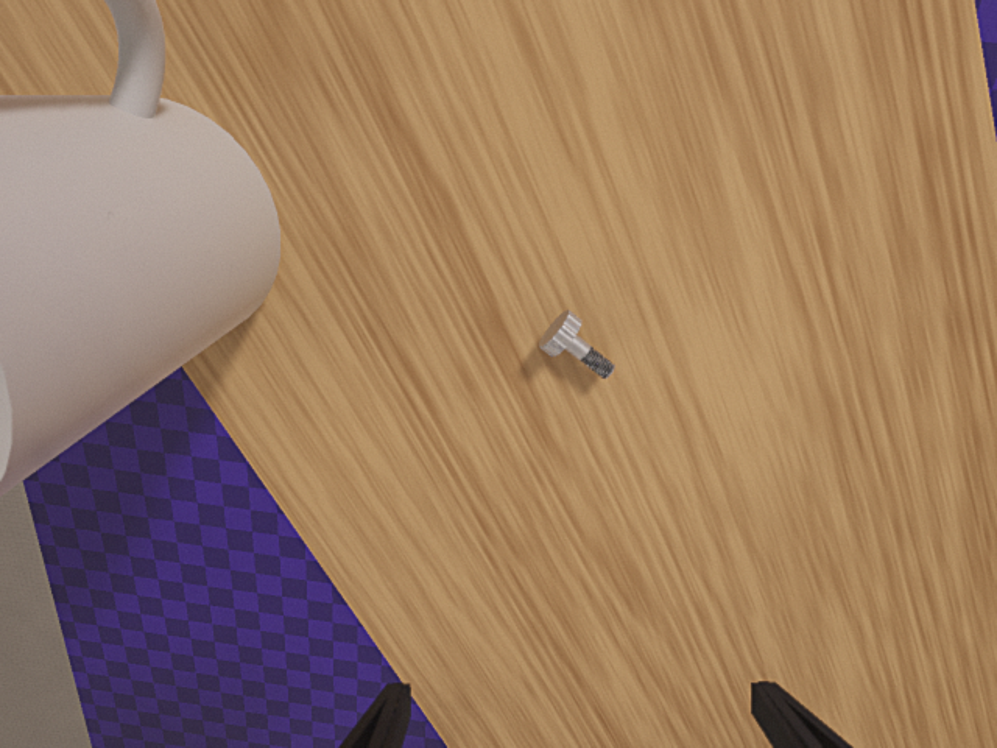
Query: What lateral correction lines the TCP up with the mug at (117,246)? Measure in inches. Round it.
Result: left: 3 in
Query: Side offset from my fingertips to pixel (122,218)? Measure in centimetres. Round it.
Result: left: 9 cm
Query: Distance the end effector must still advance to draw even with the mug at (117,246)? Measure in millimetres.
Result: 17 mm
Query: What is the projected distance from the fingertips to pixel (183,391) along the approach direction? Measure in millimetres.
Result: 110 mm
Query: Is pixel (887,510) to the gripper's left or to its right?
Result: right
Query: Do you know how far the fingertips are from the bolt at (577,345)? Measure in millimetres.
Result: 104 mm
